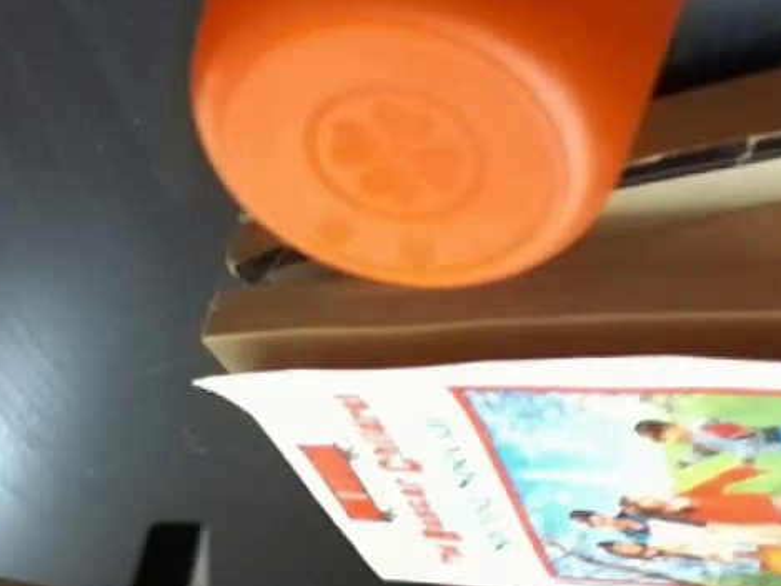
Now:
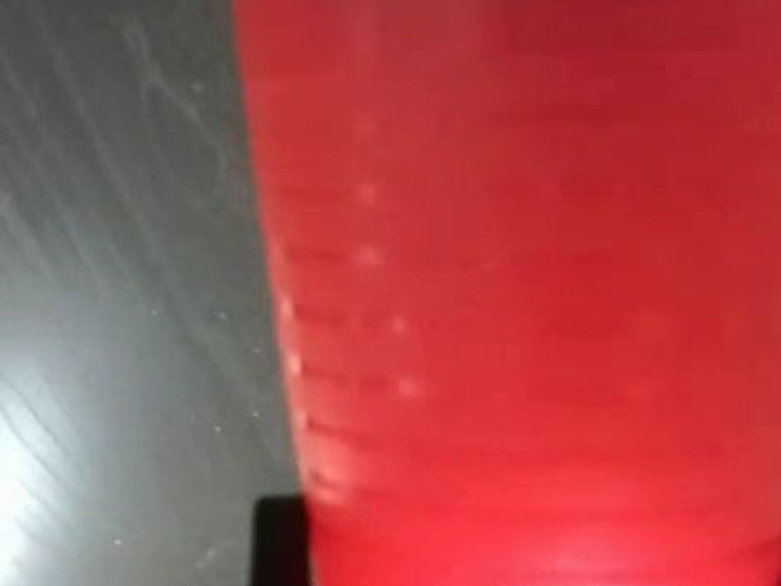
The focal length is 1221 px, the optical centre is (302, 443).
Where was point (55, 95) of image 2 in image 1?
out of view
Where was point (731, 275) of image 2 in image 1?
out of view
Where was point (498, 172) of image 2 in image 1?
out of view
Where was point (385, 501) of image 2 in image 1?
out of view
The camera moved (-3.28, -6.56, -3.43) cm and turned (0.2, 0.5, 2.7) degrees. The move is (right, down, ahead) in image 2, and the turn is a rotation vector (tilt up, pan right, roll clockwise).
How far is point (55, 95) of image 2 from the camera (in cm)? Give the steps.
In image 1: out of view, so can't triangulate
Depth by eye ≈ 23.8 cm
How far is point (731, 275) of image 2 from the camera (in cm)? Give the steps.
In image 1: out of view, so can't triangulate
Depth by eye ≈ 11.3 cm
